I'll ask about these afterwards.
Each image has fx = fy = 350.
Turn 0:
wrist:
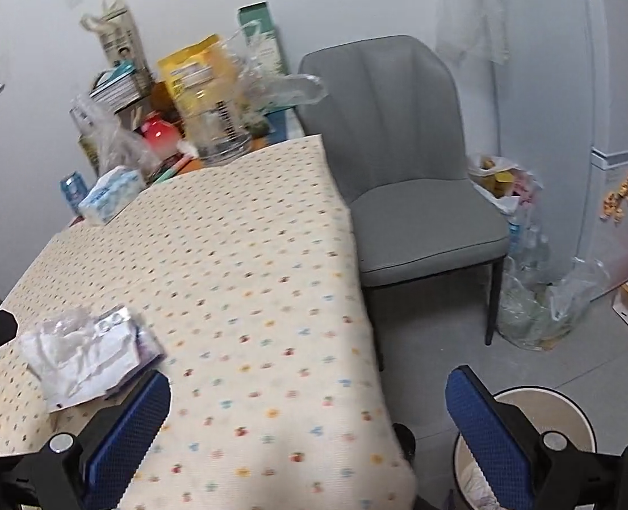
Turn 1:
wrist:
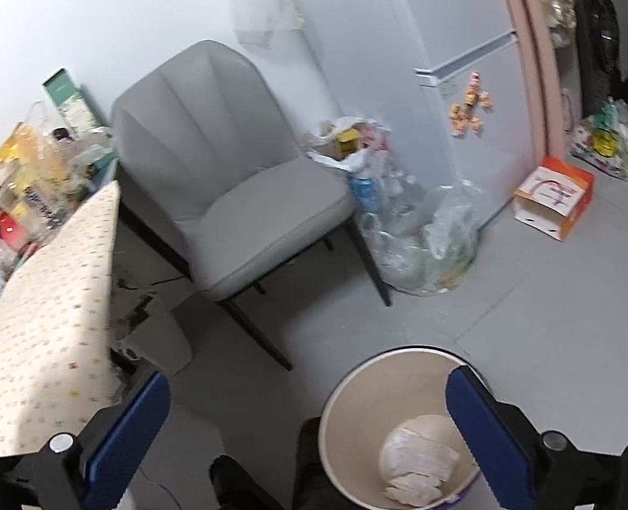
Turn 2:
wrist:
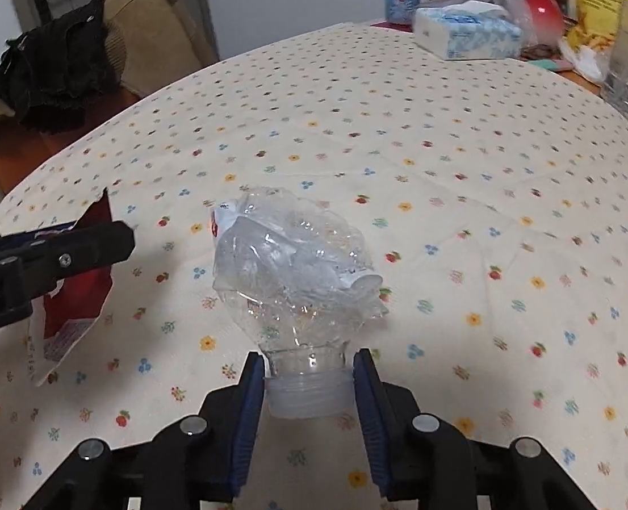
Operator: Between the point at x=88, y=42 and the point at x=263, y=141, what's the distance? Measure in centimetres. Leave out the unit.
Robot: 50.6
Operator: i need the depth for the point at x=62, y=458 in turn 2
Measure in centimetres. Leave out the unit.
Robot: 11.3
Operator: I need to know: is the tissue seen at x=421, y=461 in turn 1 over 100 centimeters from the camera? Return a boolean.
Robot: false
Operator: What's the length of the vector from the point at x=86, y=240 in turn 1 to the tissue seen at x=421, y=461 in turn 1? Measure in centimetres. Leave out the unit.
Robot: 68.5
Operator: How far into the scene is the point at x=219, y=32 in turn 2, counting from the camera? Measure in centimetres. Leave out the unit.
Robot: 146.7
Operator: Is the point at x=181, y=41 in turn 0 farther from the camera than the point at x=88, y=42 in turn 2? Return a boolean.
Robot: true
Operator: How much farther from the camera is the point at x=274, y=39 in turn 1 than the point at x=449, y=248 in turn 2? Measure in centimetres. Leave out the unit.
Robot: 85.3
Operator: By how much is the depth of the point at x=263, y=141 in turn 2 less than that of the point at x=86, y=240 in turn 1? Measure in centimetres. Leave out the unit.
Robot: 19.5
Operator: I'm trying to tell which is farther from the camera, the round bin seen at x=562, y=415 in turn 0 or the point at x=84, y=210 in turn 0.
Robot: point at x=84, y=210 in turn 0
